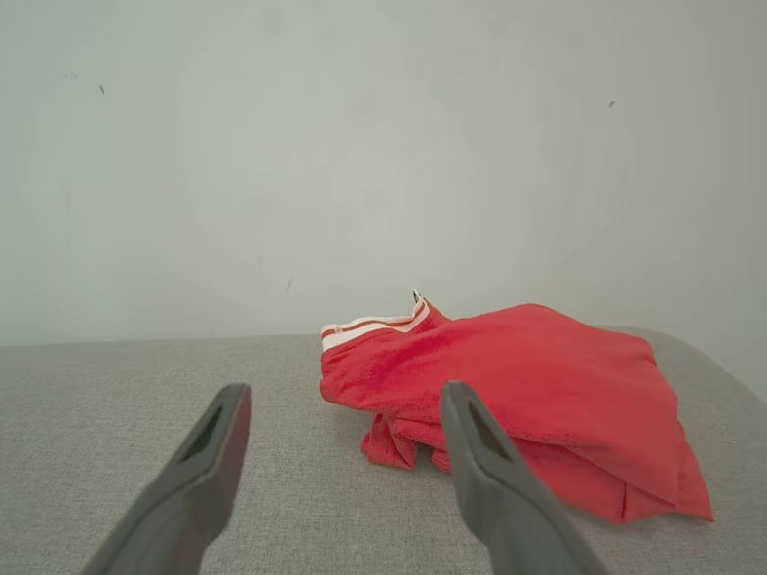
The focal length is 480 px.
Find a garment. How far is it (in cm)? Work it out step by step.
Position in the image: (580, 399)
Edge pixels: (324, 350), (685, 440)
Span in pixels = √((685 - 324)² + (440 - 350)²) = 372 px
Physical span ≈ 20.9 cm
Distance = focal length × physical span / span in pixels = 480 × 20.9 / 372 = 27.0 cm
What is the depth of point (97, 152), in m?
0.55
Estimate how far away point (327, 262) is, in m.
0.60
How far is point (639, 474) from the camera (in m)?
0.24
